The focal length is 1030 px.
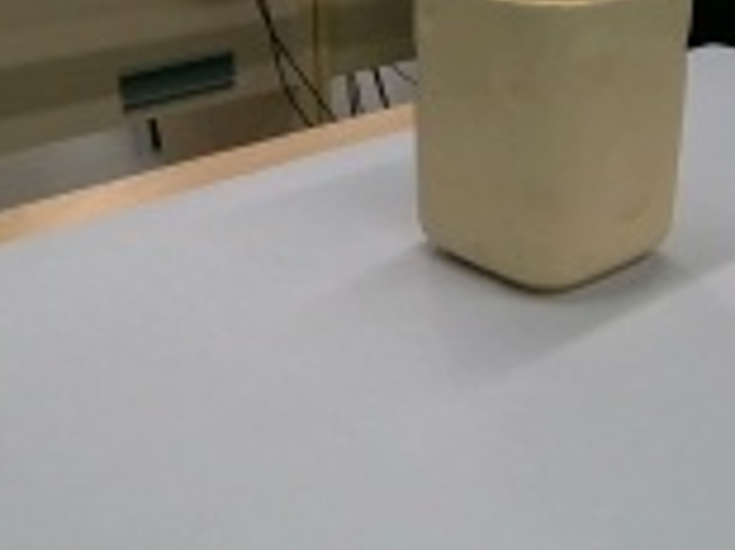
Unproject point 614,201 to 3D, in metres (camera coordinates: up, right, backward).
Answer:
(0.027, 0.089, -0.379)

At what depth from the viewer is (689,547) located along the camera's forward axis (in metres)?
0.26

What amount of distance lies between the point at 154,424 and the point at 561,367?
13.2cm

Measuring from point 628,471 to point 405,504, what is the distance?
0.06 metres

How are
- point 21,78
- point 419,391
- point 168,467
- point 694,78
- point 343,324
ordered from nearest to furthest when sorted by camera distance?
point 168,467 < point 419,391 < point 343,324 < point 694,78 < point 21,78

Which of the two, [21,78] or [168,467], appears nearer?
[168,467]

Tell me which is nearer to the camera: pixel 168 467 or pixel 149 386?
pixel 168 467

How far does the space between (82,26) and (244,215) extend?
1.15m

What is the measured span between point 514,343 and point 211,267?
0.13m

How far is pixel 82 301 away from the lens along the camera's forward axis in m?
0.39

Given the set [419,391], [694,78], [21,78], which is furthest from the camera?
[21,78]

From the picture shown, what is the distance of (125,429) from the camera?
31.2 cm

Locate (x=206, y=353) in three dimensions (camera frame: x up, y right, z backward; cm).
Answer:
(-2.7, -5.6, -35.4)

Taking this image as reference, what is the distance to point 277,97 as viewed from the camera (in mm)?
1798

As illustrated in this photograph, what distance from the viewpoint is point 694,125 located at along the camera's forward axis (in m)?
0.57

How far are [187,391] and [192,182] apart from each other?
258 millimetres

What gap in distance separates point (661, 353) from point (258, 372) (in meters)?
0.13

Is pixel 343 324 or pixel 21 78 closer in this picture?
pixel 343 324

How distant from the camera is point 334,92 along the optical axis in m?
1.85

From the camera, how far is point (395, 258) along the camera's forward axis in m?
0.43

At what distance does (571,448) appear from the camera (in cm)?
30.1

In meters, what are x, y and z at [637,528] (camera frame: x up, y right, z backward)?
(-0.064, 0.068, -0.267)

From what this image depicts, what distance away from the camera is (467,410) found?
1.045 ft
